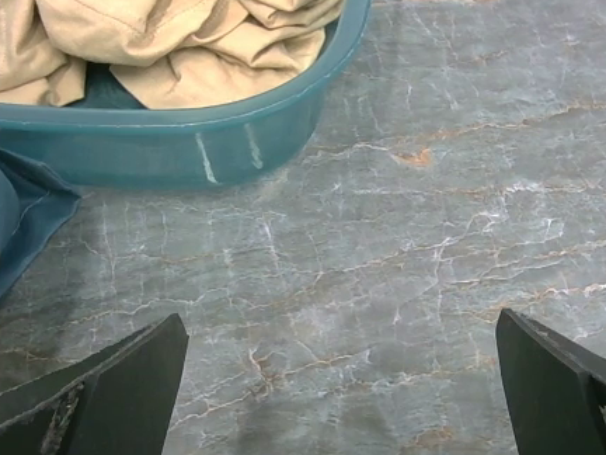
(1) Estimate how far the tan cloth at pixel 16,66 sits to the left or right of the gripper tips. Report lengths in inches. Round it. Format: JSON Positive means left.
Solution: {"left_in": 7}
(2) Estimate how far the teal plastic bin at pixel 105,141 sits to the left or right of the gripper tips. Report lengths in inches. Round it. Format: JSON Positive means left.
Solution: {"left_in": 4}
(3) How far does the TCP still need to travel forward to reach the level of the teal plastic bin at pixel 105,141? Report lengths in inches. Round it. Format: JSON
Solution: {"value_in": 4}
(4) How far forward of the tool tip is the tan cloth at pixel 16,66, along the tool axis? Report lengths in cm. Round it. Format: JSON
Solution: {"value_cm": 18}
